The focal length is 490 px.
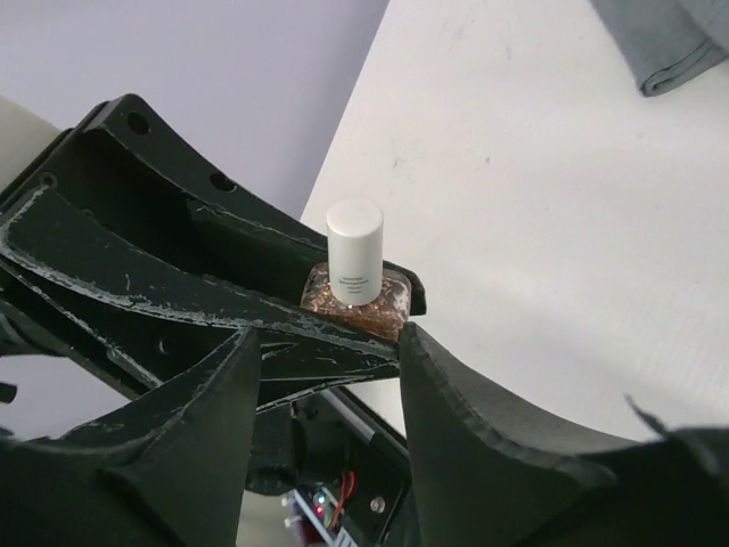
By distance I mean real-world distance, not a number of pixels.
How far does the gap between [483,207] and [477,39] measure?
0.207m

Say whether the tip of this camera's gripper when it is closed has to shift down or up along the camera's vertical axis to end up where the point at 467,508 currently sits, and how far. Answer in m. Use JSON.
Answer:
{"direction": "down", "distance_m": 0.017}

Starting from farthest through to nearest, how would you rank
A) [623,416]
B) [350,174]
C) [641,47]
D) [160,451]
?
1. [350,174]
2. [641,47]
3. [623,416]
4. [160,451]

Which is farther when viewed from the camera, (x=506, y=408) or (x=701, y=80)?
(x=701, y=80)

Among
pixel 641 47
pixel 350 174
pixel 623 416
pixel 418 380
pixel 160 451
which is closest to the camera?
pixel 160 451

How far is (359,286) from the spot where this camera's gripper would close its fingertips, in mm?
18

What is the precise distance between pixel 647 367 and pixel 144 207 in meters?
0.322

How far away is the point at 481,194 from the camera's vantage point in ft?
1.565

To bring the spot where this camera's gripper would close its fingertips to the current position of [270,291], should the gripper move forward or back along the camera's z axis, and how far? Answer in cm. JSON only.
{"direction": "forward", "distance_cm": 3.4}

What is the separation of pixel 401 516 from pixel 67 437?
0.425 metres

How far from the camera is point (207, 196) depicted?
0.530 ft

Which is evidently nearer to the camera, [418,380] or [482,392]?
[482,392]

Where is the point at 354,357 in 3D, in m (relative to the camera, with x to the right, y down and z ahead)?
(-0.003, 0.026, 0.156)

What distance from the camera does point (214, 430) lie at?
0.296ft

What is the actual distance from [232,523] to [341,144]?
631 mm

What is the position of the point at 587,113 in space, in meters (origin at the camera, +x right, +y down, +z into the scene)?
(0.184, -0.133, 0.418)

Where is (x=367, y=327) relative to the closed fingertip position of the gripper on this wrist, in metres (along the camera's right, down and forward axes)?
(0.011, -0.002, 0.004)

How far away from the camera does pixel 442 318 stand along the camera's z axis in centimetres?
46.9

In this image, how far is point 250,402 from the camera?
128 mm

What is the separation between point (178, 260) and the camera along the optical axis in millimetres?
172

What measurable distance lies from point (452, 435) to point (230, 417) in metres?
0.049

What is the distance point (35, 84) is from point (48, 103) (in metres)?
0.022

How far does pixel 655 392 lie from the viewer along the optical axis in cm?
32.5

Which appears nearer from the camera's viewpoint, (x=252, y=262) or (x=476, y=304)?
(x=252, y=262)

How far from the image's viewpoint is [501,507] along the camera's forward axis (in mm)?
61

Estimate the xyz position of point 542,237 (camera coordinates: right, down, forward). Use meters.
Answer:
(0.147, -0.030, 0.416)

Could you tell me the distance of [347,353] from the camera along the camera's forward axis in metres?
0.155
